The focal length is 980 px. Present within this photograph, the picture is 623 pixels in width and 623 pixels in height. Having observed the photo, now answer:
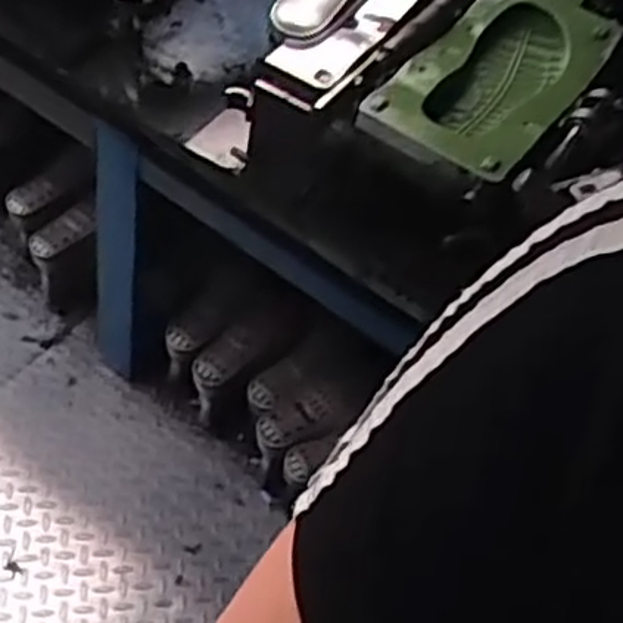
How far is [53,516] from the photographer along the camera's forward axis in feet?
5.294

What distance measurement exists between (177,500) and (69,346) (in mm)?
390

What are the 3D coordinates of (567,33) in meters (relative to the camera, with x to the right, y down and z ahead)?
(0.323, -0.352, 1.278)

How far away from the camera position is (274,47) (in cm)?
112.9

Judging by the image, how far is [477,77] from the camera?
1208mm

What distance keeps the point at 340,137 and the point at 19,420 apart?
90.6cm

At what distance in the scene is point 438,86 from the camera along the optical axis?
3.820 ft

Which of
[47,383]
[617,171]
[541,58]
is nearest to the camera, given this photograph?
[617,171]

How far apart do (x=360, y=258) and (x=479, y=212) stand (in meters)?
0.179

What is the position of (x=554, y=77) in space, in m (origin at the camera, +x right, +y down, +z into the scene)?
(0.301, -0.291, 1.253)

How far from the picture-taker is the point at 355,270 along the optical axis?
4.005 feet

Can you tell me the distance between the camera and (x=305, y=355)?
171.4 centimetres

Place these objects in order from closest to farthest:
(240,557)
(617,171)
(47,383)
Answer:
1. (617,171)
2. (240,557)
3. (47,383)

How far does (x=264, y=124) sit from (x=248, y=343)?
0.605m

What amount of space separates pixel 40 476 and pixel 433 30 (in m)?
0.982

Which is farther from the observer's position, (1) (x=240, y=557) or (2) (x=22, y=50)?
(1) (x=240, y=557)

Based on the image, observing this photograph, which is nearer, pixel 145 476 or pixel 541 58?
pixel 541 58

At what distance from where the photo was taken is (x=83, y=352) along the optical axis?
6.061 ft

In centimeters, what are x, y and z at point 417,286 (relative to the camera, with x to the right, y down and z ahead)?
(12.3, -2.9, 115.8)

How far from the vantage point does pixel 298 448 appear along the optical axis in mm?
1582

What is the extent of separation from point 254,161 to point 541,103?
0.341 metres

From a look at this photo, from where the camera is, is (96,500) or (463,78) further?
(96,500)

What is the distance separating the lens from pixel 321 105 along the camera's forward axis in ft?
3.642
